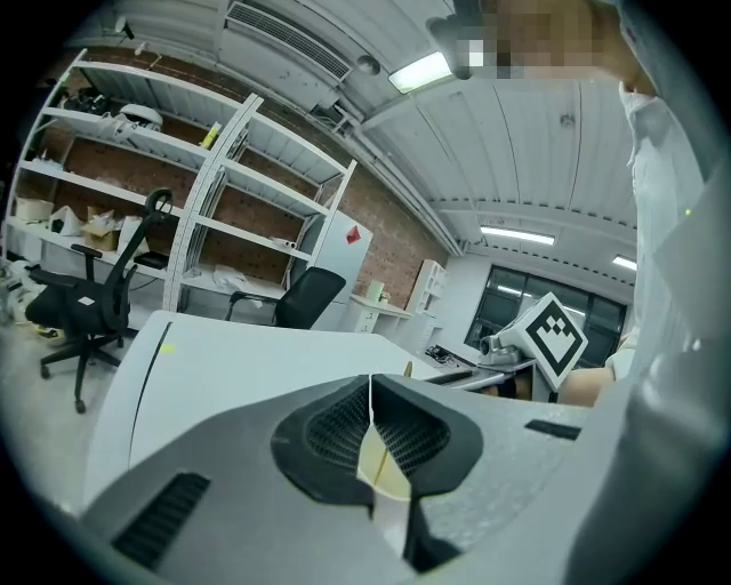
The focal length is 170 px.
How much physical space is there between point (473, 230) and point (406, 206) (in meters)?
1.76

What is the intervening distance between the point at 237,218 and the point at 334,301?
1341mm

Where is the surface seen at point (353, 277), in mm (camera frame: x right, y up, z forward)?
(-146, 146, 1862)

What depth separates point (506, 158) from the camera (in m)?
1.38

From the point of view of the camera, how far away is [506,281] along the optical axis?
3.70 m

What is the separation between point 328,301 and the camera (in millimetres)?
933

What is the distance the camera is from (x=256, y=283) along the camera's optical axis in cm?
150.1

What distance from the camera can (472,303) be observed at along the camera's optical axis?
4044 mm

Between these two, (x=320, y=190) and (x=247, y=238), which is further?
(x=320, y=190)

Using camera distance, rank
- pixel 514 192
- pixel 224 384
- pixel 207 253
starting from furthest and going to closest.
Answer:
pixel 514 192 → pixel 207 253 → pixel 224 384

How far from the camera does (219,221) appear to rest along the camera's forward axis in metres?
1.34

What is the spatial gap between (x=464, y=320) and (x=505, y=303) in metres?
1.14

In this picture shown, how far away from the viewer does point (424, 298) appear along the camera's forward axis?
373.7 cm

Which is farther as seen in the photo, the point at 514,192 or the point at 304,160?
the point at 514,192

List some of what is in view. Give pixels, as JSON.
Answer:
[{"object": "cup", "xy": [386, 486]}]

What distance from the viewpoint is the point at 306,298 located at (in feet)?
3.42

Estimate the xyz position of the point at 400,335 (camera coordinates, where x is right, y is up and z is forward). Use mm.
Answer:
(637, -857, 3208)

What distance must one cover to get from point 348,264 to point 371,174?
1.61m
